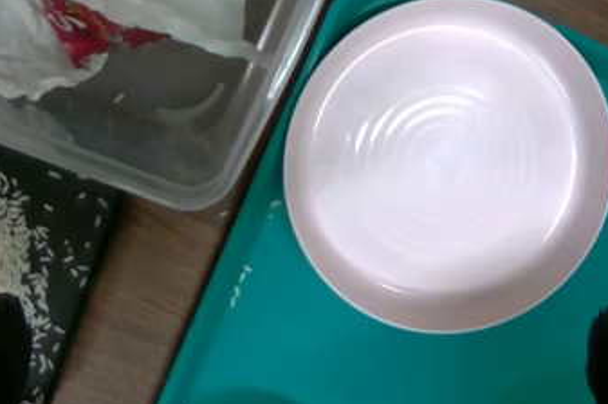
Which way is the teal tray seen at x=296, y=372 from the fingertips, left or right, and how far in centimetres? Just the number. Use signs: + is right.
-1.0

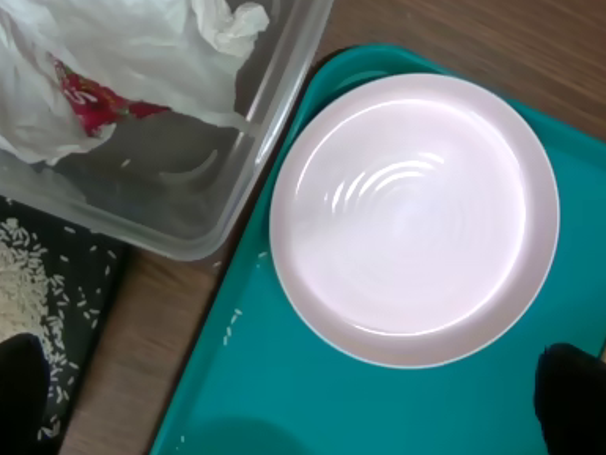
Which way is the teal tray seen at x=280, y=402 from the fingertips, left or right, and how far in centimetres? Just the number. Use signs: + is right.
-1.0

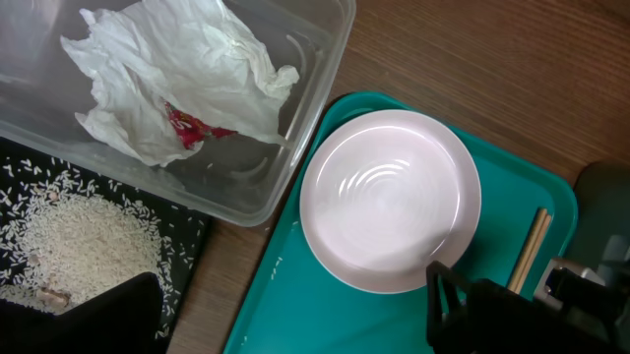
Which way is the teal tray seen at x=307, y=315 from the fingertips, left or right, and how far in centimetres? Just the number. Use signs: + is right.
-1.0

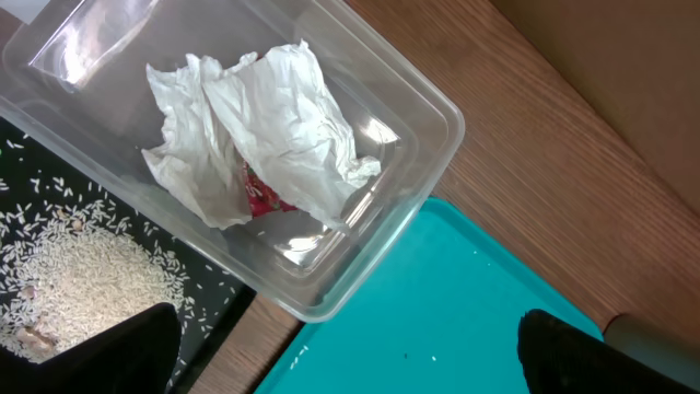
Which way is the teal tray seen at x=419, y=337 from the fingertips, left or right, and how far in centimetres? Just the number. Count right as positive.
+6.8

